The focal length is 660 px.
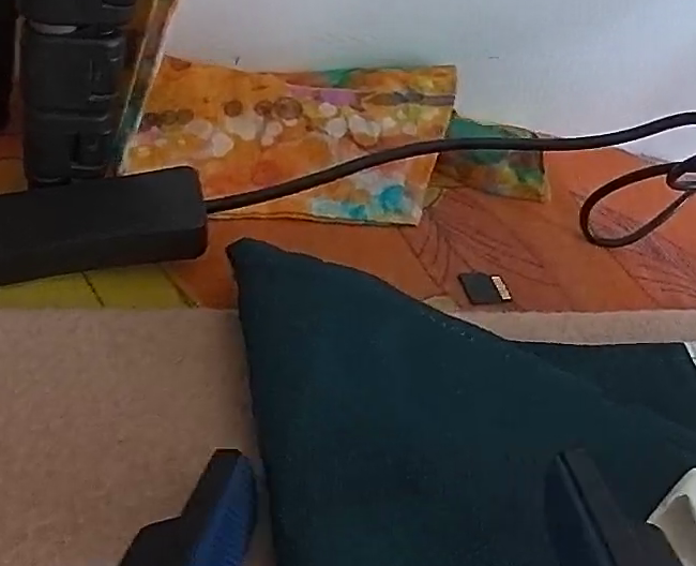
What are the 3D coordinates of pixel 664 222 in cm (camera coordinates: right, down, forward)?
(12.6, -2.5, 24.1)

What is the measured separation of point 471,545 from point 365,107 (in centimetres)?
13.2

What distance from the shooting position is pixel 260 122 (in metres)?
0.19

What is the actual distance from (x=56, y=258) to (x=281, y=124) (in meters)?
0.08

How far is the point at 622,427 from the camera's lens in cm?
15.3

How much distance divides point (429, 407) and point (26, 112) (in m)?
0.11

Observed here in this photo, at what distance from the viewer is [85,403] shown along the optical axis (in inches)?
5.07

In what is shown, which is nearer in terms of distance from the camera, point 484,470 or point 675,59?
point 484,470

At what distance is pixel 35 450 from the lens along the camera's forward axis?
11.9cm

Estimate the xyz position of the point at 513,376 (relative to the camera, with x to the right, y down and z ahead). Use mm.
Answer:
(38, 22, 149)

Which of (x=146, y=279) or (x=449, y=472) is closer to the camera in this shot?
(x=449, y=472)

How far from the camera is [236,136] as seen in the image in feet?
0.61

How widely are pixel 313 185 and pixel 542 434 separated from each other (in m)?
0.09

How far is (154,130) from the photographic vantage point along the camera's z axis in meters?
0.18

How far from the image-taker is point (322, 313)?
0.466 ft

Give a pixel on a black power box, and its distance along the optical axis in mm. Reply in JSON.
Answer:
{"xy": [72, 231], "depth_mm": 145}

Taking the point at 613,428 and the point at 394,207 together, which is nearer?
the point at 613,428

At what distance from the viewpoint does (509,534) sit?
12.6 cm
